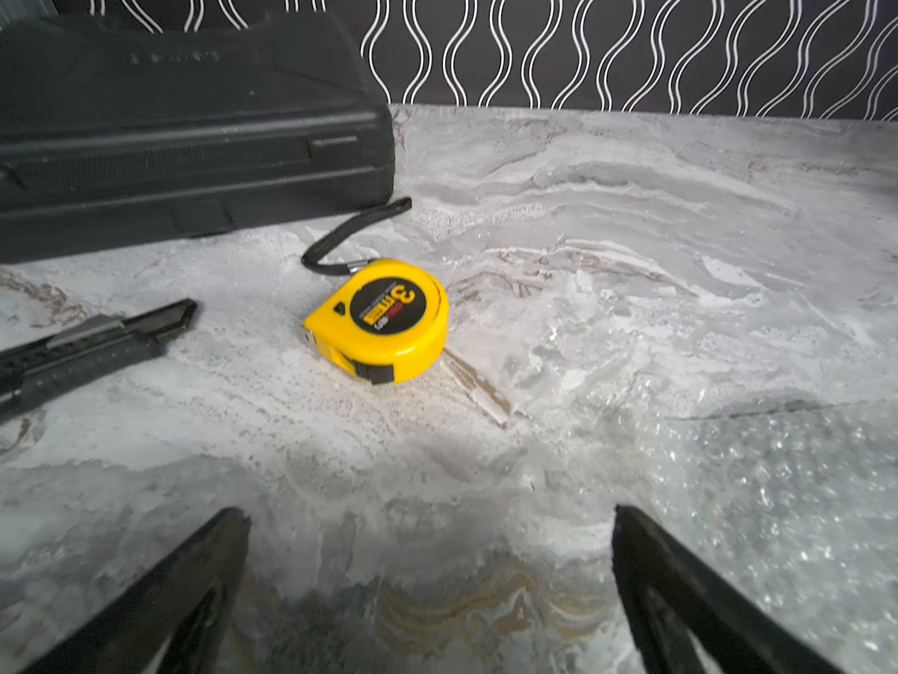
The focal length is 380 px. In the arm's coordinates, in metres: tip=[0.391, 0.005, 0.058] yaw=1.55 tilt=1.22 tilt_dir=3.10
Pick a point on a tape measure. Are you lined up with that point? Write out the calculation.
Tape measure: pixel (377, 320)
Going straight down, the gripper lands at: (425, 579)
Error right in the image ≈ -0.024 m
Error up in the image ≈ 0.087 m
Image right, in the arm's axes = (cos(yaw), sin(yaw)) = (cos(1.55), sin(1.55)) = (0.021, 1.000)
Image up, in the arm's axes = (-sin(yaw), cos(yaw)) = (-1.000, 0.021)
Move = error right · image right + error up · image up = -0.024 · (0.021, 1.000) + 0.087 · (-1.000, 0.021) = (-0.088, -0.022) m
Goal = tip + move = (0.391, 0.005) + (-0.088, -0.022) = (0.303, -0.017) m
Length of the move = √((-0.088)² + (-0.022)²) = 0.091 m
Lined up (within 0.02 m)? 0.091 ≥ 0.02, so no
